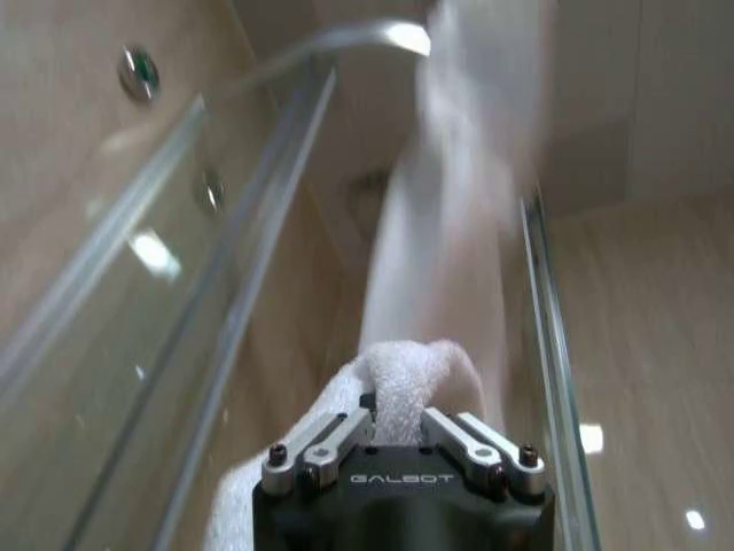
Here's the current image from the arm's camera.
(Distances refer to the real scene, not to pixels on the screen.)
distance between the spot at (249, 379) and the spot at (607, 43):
1336 millimeters
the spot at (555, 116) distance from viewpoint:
1282 millimeters
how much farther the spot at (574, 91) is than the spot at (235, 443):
186 millimeters
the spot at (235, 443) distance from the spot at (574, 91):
1337 millimeters
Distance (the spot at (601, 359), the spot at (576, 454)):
643 millimeters
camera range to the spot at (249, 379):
1133 millimeters
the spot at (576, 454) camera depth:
618 millimeters
